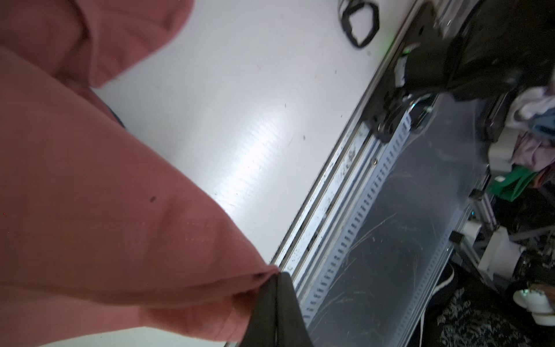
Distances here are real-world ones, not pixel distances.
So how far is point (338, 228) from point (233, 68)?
about 24.8 cm
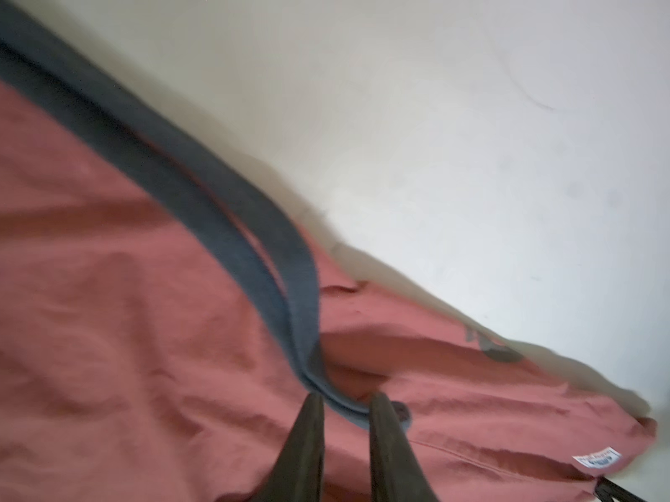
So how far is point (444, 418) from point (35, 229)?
about 26.4 cm
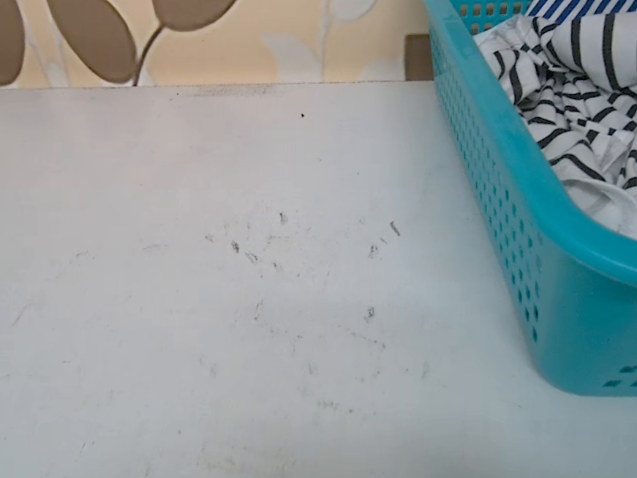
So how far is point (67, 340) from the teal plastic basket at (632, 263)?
about 24.7 cm
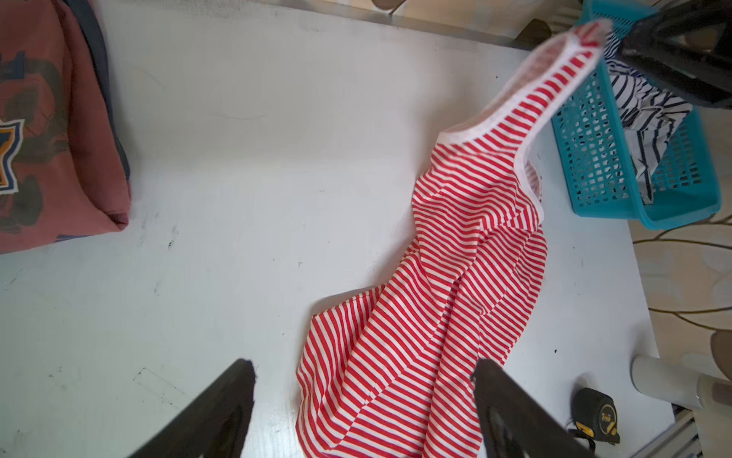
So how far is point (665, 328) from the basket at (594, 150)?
about 42.3 cm
